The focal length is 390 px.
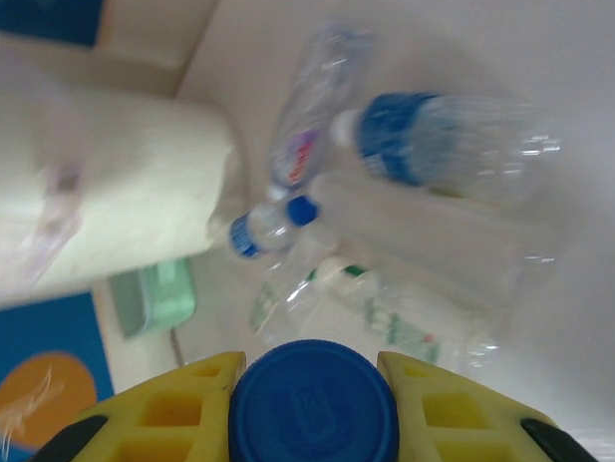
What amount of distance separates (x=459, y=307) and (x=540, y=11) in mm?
197

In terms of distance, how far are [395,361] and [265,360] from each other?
29mm

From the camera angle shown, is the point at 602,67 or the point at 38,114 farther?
the point at 38,114

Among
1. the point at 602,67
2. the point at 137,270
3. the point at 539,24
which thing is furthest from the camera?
the point at 137,270

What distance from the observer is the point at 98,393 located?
2.477ft

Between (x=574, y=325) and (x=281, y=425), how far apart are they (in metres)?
0.255

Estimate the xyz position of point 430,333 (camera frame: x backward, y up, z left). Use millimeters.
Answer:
(-266, -70, -84)

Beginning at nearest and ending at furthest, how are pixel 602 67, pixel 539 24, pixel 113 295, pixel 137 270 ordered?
pixel 602 67 < pixel 539 24 < pixel 137 270 < pixel 113 295

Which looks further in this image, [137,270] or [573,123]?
[137,270]

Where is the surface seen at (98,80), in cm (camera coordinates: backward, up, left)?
(-61.5, 23.8, 33.1)

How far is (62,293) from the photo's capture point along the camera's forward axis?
79.4cm

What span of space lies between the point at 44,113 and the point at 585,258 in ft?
1.481

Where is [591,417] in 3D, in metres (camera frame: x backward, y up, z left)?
(-0.250, -0.120, -0.183)

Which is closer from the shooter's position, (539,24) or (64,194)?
(539,24)

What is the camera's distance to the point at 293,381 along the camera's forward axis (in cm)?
7.5

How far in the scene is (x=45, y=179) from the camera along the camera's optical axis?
0.365 metres

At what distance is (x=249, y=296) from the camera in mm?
568

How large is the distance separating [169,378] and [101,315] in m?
0.857

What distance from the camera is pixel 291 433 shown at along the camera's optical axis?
0.069 m

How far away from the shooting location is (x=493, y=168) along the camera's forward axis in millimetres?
242

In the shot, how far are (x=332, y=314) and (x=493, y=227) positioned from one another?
0.778 ft

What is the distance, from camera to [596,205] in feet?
0.769

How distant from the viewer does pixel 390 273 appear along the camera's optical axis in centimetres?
30.8
